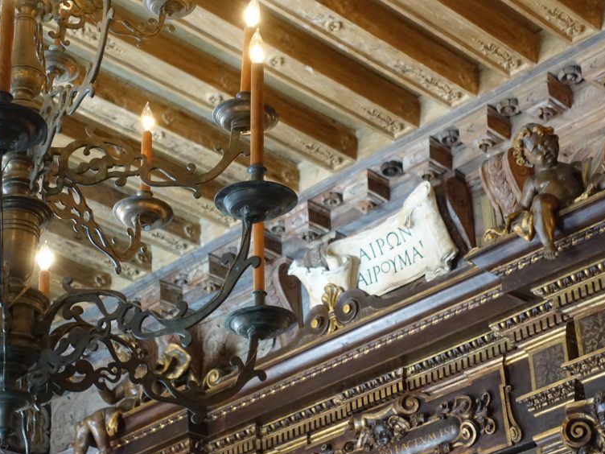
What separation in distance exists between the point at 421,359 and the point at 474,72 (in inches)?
49.5

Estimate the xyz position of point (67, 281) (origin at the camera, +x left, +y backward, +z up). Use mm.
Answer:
(624, -3322, -144)

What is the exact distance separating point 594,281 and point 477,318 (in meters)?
0.61

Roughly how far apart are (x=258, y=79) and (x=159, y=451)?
3.29 metres

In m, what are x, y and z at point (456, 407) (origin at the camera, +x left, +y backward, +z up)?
(-0.63, -5.10, -0.74)

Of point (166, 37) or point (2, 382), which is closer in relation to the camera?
point (2, 382)

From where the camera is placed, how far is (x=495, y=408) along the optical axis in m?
4.99

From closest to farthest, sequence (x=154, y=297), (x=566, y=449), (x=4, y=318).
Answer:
(x=4, y=318) → (x=566, y=449) → (x=154, y=297)

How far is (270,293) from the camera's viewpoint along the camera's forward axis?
20.1 feet

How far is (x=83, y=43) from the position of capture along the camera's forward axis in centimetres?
502

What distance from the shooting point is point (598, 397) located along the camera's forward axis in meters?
4.37

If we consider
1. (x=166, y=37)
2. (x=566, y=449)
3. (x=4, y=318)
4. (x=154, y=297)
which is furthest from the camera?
(x=154, y=297)

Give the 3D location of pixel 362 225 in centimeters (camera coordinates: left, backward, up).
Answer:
(-28, -588, 1)

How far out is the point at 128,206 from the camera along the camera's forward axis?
3.72 metres

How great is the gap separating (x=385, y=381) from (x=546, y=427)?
93 centimetres

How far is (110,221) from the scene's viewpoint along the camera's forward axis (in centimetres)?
638

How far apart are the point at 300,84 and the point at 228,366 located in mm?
1584

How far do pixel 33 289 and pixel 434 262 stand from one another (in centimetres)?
249

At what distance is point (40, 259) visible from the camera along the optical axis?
12.3ft

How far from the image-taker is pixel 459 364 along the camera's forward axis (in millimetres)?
5162

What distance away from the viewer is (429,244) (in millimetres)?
5438

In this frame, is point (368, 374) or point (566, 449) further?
point (368, 374)

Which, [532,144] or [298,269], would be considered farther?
[298,269]
